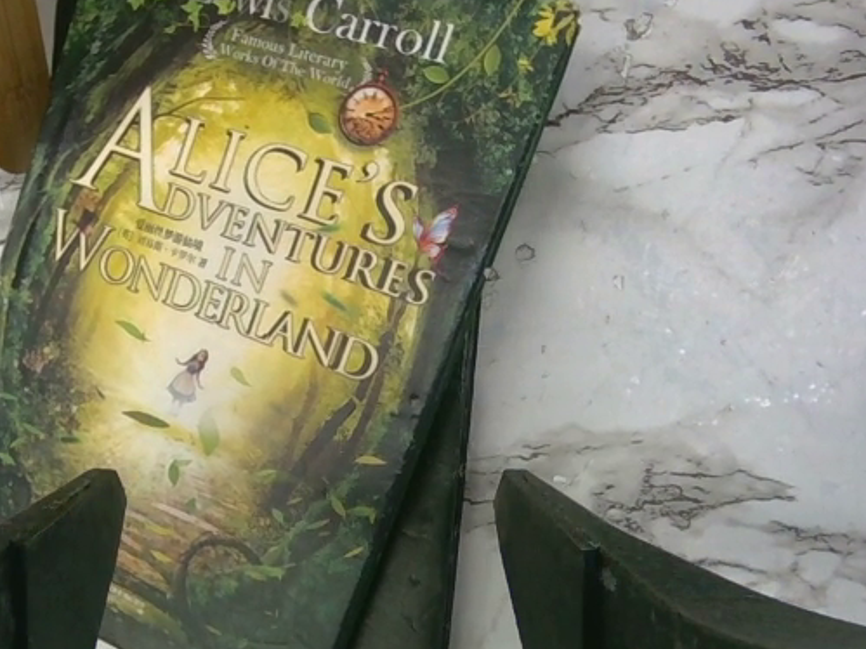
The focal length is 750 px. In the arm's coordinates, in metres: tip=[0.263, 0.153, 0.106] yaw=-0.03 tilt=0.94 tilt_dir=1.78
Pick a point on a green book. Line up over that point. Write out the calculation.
Green book: pixel (294, 122)
Going straight down, the gripper lands at: (380, 462)
Gap right in the picture ≈ -0.024 m
Gap up in the picture ≈ 0.096 m
Picture right, in the arm's axes = (cos(yaw), sin(yaw)) = (cos(-0.03), sin(-0.03)) = (1.000, -0.030)
Picture up, in the arm's axes = (-sin(yaw), cos(yaw)) = (0.030, 1.000)
Move = gap right × picture right + gap up × picture up = -0.024 × (1.000, -0.030) + 0.096 × (0.030, 1.000) = (-0.021, 0.097) m
New position = tip + move = (0.263, 0.153) + (-0.021, 0.097) = (0.242, 0.250) m
Distance to move = √((-0.021)² + 0.097²) = 0.099 m
Lined up already (within 0.02 m)? 0.099 ≥ 0.02, so no
